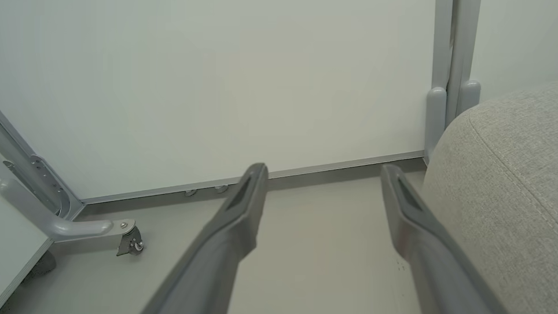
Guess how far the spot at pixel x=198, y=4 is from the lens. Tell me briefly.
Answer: Depth: 517 millimeters.
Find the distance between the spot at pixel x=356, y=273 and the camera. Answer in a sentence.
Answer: It's 534 millimeters away.
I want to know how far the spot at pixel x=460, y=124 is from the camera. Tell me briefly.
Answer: 317 millimeters.
